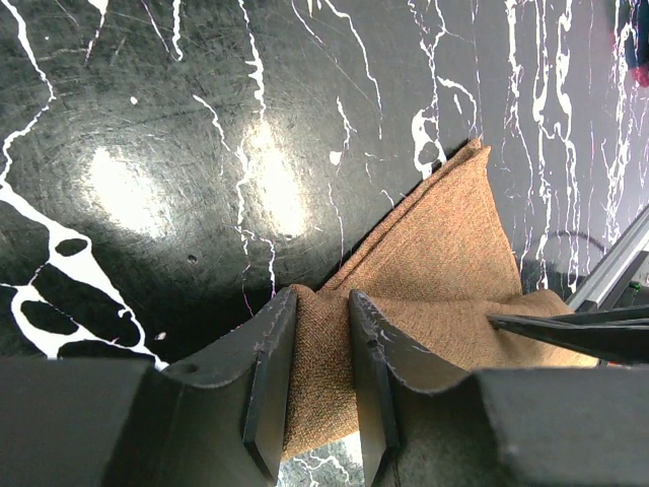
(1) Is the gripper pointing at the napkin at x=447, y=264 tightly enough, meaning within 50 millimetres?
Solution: No
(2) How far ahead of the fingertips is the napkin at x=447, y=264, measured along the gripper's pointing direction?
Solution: Approx. 0.050 metres
